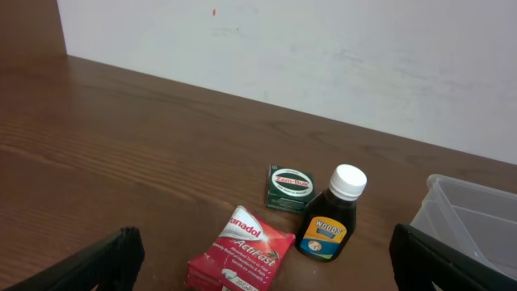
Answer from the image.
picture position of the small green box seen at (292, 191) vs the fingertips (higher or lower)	higher
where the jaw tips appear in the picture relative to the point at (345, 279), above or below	above
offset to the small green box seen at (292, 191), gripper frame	0.041 metres right, 0.127 metres down, 0.205 metres forward
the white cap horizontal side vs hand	right
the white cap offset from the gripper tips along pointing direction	0.121 metres
